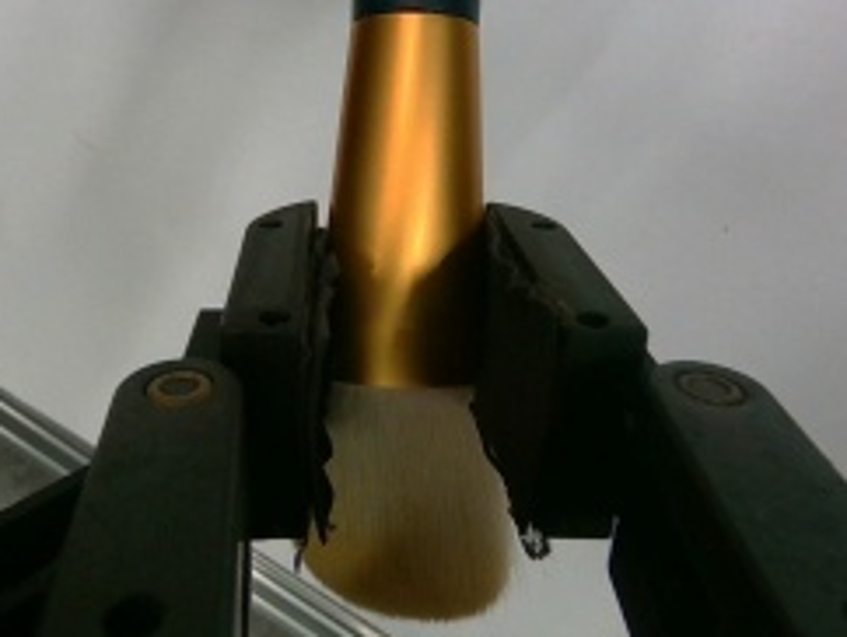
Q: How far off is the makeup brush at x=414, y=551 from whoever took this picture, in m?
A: It's about 0.093m away.
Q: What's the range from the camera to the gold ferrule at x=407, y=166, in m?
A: I'd estimate 0.098m.
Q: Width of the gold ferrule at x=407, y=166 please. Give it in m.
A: I'd estimate 0.020m.
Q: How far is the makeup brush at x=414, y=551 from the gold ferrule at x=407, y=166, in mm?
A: Straight line: 48mm.
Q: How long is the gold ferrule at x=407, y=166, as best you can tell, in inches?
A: My estimate is 1.9in.
